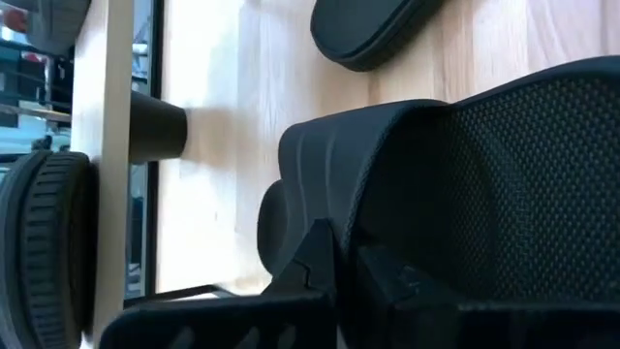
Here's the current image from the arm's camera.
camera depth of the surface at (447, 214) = 11.8 cm
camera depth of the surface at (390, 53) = 19.4 cm
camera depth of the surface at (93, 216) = 17.0 cm
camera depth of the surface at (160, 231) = 53.8 cm
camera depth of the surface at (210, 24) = 41.3 cm
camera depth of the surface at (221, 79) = 38.2 cm
